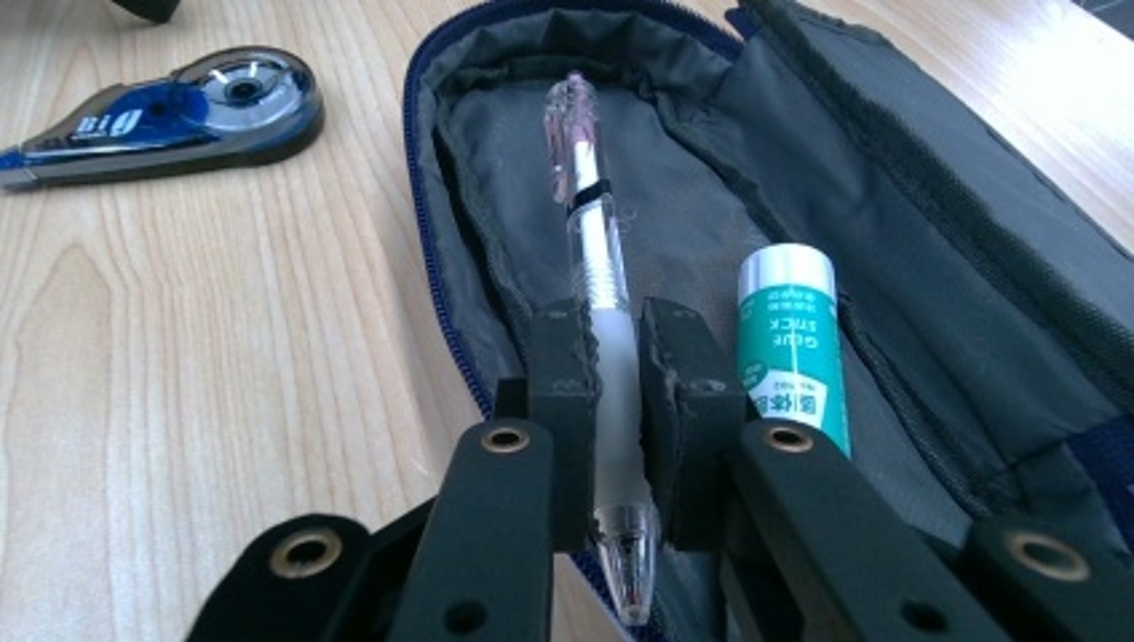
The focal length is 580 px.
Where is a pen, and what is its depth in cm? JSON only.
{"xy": [624, 533], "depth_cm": 8.3}
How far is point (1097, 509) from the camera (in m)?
0.122
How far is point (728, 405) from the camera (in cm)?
7.2
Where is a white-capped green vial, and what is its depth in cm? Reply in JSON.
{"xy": [790, 362], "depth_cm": 13.3}
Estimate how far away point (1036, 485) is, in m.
0.135
